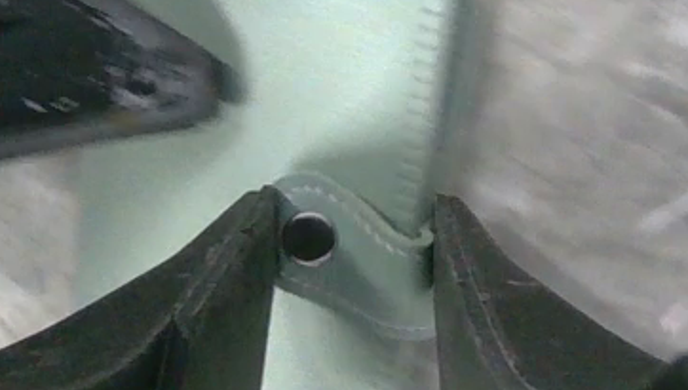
Guess how far pixel (x=504, y=46) is from the lens.
A: 25.0 cm B: 5.6 cm C: 15.2 cm D: 9.2 cm
=> C
I need the actual distance from pixel (x=71, y=58) to the card holder at (x=322, y=37), not the on-screen one.
A: 2.8 cm B: 4.3 cm
=> B
What's the camera's distance to the card holder at (x=322, y=37)?
A: 14.7 cm B: 44.7 cm C: 78.0 cm D: 25.6 cm
=> A
